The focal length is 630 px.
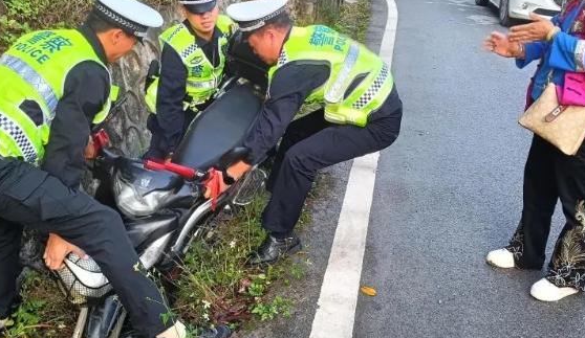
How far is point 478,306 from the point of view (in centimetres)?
302

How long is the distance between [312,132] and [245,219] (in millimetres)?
655

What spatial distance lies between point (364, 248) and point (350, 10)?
23.1 ft

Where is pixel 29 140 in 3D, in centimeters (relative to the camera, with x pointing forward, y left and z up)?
(242, 100, 11)

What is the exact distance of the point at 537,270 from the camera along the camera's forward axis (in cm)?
335

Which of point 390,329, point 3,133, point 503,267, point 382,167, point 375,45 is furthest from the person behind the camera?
point 375,45

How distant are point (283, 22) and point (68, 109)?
44.3 inches

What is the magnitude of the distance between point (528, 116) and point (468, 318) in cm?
97

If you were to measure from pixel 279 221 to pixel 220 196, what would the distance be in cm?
39

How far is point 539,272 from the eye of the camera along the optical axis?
334 centimetres

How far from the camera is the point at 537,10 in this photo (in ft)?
31.3

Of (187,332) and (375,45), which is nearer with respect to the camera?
(187,332)

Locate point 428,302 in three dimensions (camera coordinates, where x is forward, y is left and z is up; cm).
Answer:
(302, -65, -65)

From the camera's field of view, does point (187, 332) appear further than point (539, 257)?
No

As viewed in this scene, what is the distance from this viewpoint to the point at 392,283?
317cm

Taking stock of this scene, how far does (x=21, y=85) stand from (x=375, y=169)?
2.75 metres

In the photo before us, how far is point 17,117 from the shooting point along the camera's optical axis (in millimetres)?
2372

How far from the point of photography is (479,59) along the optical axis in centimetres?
795

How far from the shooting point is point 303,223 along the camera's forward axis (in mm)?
3746

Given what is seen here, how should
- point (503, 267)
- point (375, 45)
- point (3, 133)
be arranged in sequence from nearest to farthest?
point (3, 133)
point (503, 267)
point (375, 45)

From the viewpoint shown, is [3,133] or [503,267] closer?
[3,133]

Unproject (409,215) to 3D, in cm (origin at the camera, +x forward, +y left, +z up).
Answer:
(391, -73, -29)

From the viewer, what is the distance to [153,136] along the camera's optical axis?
11.9 feet
